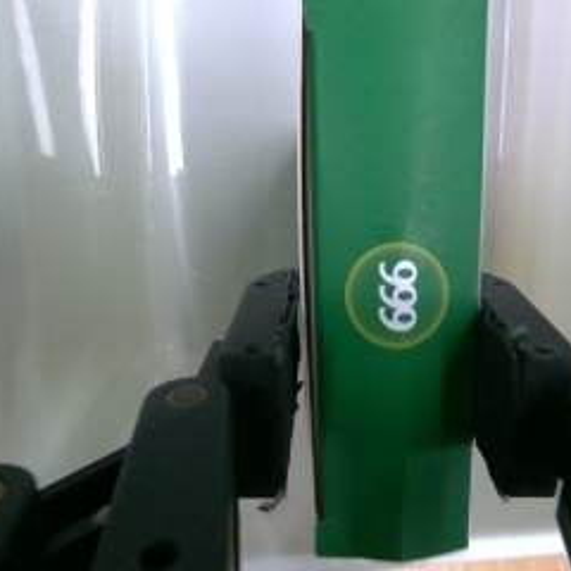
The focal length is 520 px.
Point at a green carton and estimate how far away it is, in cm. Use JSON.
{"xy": [396, 51], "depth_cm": 7.7}
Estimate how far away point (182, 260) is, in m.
0.215
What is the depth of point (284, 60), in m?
0.208
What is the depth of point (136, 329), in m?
0.217
